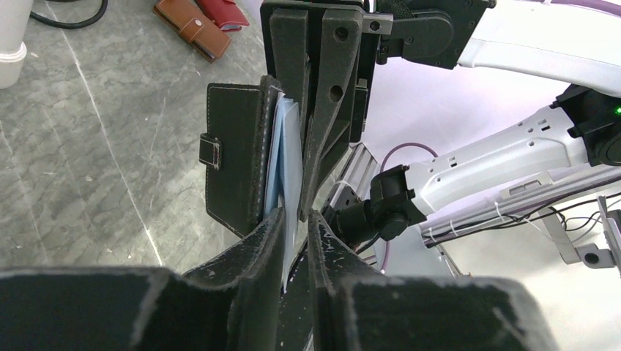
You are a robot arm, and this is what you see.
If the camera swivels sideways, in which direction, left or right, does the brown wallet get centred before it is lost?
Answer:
left
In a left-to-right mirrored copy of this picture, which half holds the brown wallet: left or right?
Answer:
right
